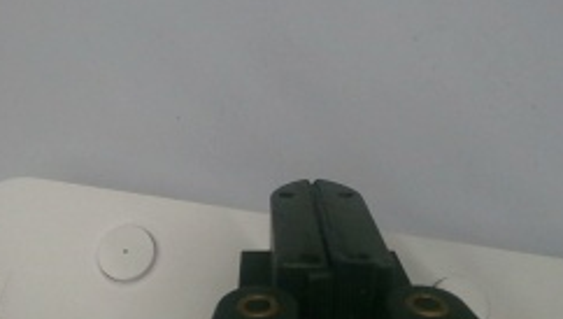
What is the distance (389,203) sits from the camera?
16.9 cm

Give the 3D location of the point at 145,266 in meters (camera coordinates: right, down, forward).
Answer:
(-0.034, 0.027, 0.123)

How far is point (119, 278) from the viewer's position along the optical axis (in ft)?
0.397

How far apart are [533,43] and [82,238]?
177mm

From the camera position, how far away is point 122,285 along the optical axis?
12.1cm

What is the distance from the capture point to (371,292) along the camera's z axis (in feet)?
0.242

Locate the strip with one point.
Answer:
[38,296]

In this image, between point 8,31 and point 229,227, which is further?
point 8,31

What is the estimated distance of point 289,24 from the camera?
0.197 meters

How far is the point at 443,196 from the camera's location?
0.563 feet

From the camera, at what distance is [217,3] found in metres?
0.199

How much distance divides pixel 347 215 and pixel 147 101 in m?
0.113

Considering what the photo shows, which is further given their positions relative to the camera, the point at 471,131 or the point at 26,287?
the point at 471,131

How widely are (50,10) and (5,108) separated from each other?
4.4 cm

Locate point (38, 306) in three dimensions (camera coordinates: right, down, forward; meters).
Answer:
(-0.059, 0.035, 0.118)

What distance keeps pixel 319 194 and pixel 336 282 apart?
1.06 inches

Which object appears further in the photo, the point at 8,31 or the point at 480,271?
the point at 8,31

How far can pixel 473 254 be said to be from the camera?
132mm
